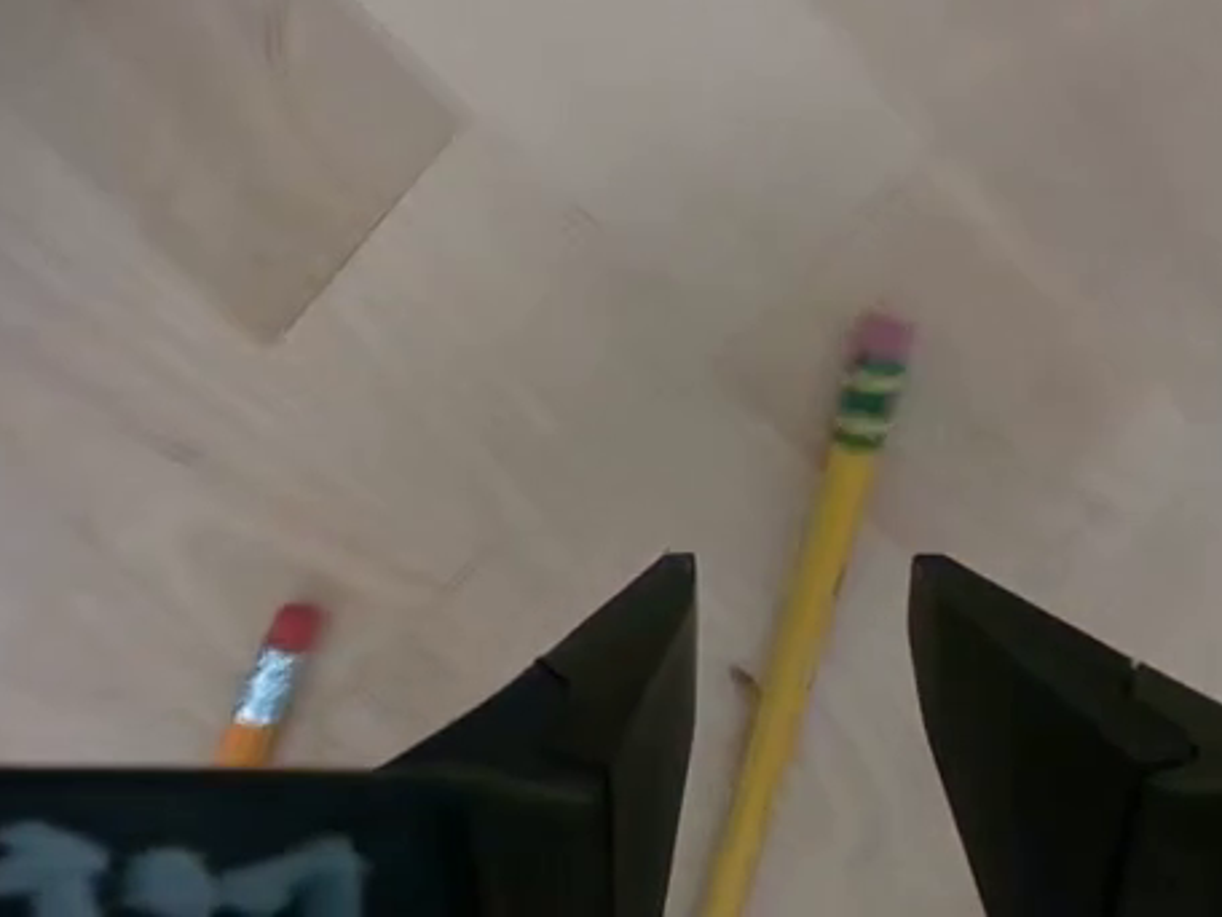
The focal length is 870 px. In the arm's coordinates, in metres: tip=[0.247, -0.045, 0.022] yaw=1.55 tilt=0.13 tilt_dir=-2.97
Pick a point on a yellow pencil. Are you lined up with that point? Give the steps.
Yellow pencil: pixel (799, 655)
Spot straight below the gripper: (787, 506)
Gap right in the image: about 0.003 m
Gap up in the image: about -0.025 m
Image right, in the arm's axes = (cos(yaw), sin(yaw)) = (cos(1.55), sin(1.55)) = (0.021, 1.000)
Image up, in the arm's axes = (-sin(yaw), cos(yaw)) = (-1.000, 0.021)
Move = gap right * image right + gap up * image up = 0.003 * (0.021, 1.000) + (-0.025) * (-1.000, 0.021) = (0.025, 0.002) m
New position = tip + move = (0.247, -0.045) + (0.025, 0.002) = (0.272, -0.043) m
Length of the move = sqrt(0.025^2 + 0.002^2) = 0.025 m
Lined up (within 0.02 m)? 0.025 >= 0.02, so no
